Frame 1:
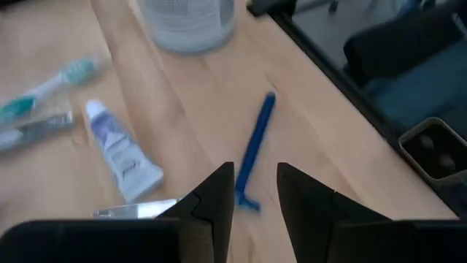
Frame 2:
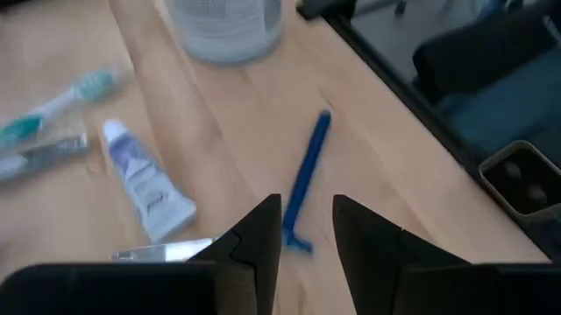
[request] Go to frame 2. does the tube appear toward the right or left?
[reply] Left
